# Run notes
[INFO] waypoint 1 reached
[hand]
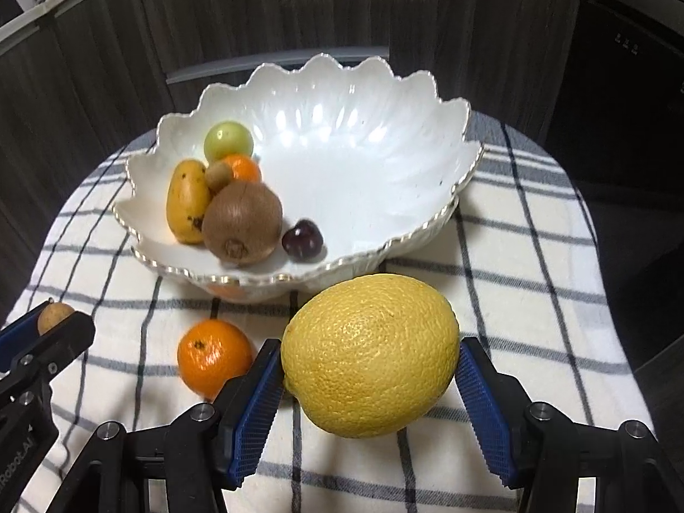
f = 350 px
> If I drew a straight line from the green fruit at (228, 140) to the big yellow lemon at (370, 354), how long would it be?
It comes to 10.1 in.
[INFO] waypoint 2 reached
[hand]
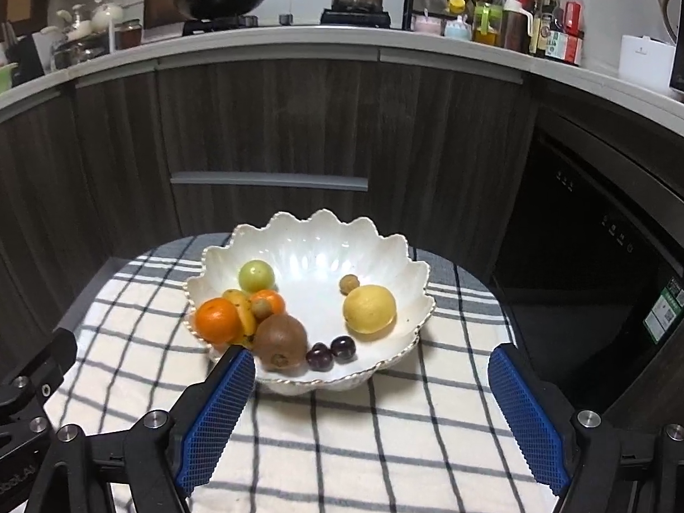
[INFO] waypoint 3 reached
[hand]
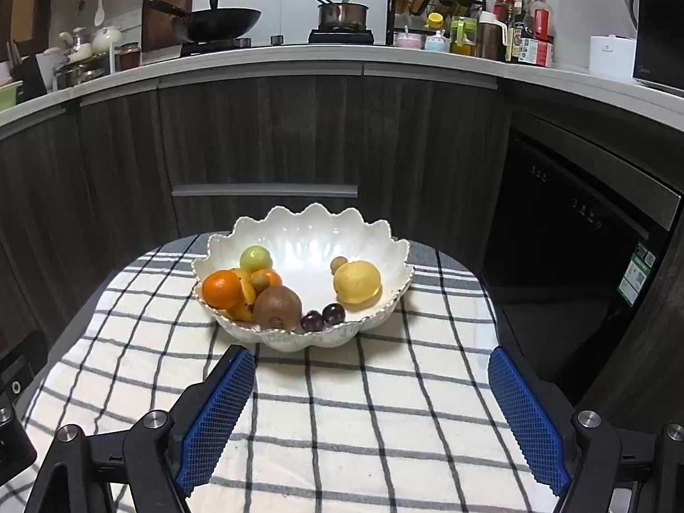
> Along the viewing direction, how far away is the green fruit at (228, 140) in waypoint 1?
The green fruit at (228, 140) in waypoint 1 sits about 10.8 in away.
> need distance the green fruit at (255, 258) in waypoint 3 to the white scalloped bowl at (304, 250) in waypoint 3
The distance is about 3.8 in.
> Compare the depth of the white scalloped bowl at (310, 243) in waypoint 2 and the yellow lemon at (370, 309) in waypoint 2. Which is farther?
The more distant is the white scalloped bowl.
